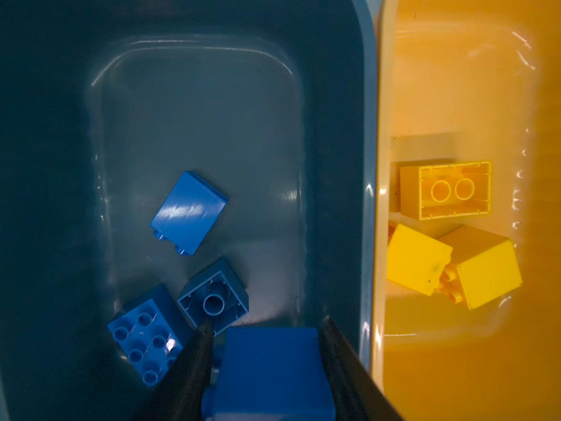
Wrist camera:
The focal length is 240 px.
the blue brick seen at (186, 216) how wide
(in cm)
3.2
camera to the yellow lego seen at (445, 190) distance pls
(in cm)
15.1
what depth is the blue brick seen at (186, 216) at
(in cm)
14.5
